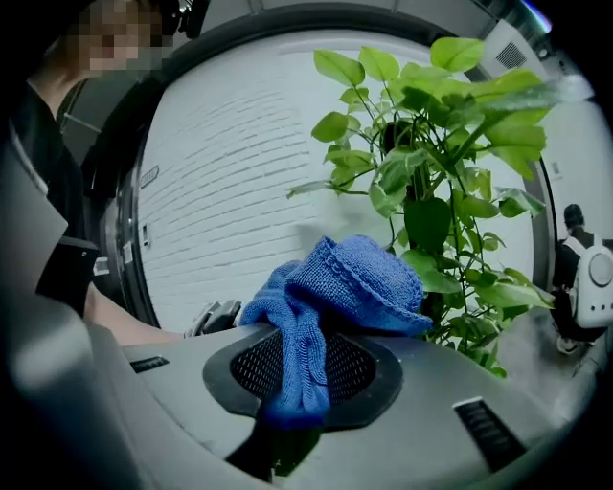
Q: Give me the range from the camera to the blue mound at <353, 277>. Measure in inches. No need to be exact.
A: 3 inches
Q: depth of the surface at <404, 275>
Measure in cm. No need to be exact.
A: 8 centimetres
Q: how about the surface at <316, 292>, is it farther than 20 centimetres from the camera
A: no
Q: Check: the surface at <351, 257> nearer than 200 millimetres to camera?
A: yes
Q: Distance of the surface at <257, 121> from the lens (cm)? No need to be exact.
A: 67 centimetres
